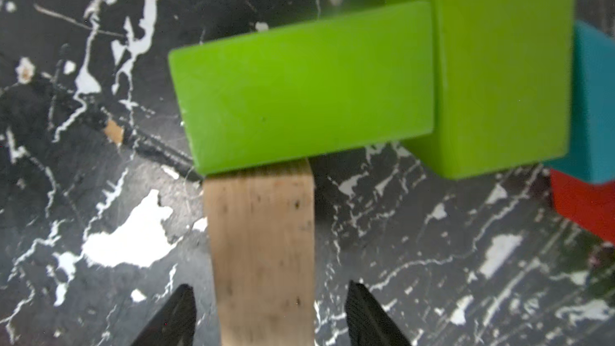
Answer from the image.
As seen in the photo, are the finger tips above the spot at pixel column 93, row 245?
no
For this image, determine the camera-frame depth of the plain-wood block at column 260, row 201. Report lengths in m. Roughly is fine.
0.07
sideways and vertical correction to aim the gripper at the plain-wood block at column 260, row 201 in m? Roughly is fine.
left: 0.01, up: 0.04
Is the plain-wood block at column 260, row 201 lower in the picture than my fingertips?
no
